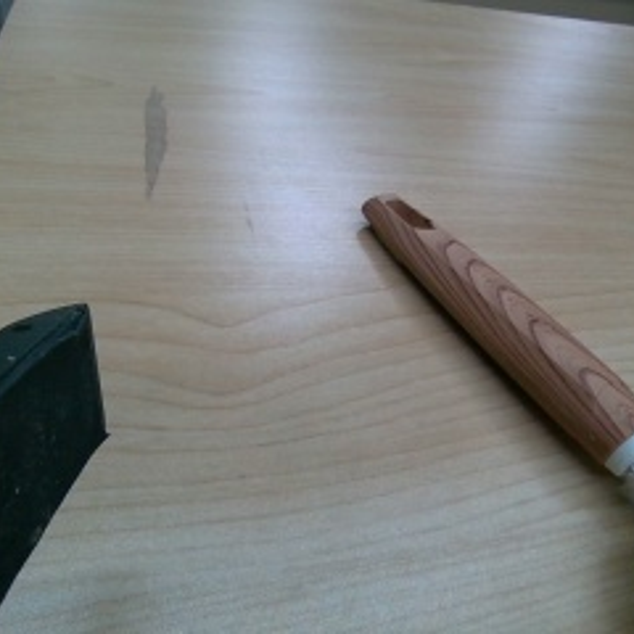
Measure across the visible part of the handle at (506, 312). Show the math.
Actual size ~ 1.9 cm
Edges: (478, 342), (524, 295)
Size in pixels = sqrt((524 - 478)**2 + (342 - 295)**2) = 66 px
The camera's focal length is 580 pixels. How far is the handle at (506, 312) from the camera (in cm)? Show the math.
Distance = focal length * actual size / size in pixels = 580 * 1.9 / 66 = 16.7 cm
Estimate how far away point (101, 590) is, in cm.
11.3
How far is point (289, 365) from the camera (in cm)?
16.2
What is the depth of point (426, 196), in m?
0.239
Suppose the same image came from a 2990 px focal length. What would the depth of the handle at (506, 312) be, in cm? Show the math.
Distance = focal length * actual size / size in pixels = 2990 * 1.9 / 66 = 86.1 cm
